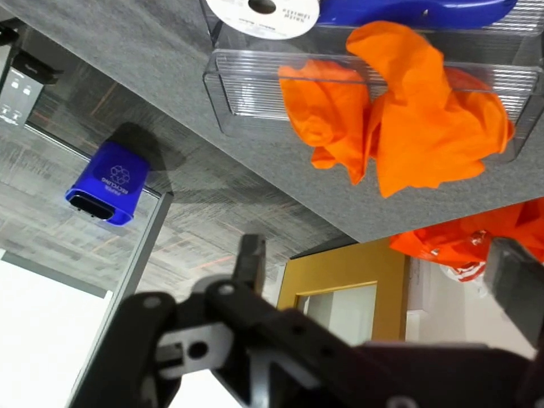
Looking through the camera, the surface at (198, 275) is about 2.97 meters away.
The distance between the lens and the surface at (454, 160) is 0.30 meters.
In this image, the depth of the surface at (98, 267) is roughly 3.24 meters.
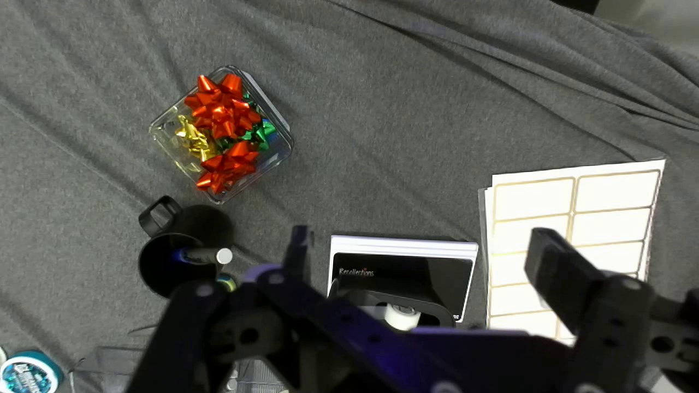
Looking through the camera, the surface at (136, 245) is about 0.53 meters away.
The distance between the lens and the surface at (638, 49) is 0.46 meters.
In this image, the depth of the surface at (433, 287) is roughly 0.56 meters.
